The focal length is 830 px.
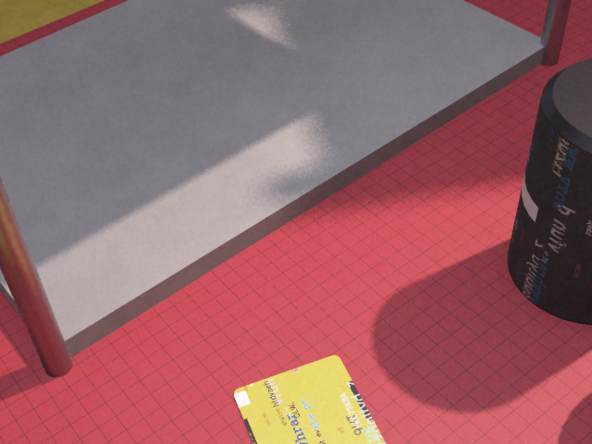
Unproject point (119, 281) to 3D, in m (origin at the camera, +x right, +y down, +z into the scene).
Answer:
(-0.090, 0.031, 0.420)

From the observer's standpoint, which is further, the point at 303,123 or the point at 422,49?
the point at 422,49

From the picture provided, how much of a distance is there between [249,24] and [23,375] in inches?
11.90

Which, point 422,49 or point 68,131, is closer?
point 68,131

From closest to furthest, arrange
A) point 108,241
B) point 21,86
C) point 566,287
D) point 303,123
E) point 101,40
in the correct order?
1. point 566,287
2. point 108,241
3. point 303,123
4. point 21,86
5. point 101,40

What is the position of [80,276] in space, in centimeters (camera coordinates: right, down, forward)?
(-11.1, 2.8, 42.4)

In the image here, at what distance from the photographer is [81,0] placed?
249.0 centimetres

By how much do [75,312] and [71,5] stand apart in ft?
7.39

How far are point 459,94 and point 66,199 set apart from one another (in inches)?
9.72

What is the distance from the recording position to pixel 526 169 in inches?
15.32

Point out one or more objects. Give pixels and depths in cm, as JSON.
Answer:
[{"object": "can", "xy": [590, 194], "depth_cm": 35.0}]

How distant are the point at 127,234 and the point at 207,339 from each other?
7.8 centimetres

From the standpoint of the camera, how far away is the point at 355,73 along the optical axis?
539 millimetres

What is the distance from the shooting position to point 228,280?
437 millimetres

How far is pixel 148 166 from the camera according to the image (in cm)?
48.3

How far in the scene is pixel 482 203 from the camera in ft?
1.54

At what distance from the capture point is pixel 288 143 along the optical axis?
1.615ft

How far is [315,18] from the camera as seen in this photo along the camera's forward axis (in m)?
0.59
